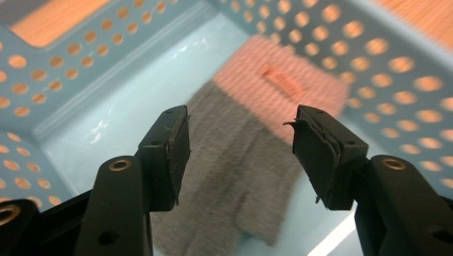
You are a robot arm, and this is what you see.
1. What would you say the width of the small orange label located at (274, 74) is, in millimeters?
12 mm.
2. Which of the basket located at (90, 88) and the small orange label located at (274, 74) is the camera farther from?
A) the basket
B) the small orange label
A)
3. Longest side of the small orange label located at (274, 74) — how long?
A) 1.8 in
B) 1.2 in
B)
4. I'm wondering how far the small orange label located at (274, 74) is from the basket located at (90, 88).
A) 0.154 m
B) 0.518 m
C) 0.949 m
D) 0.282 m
A)
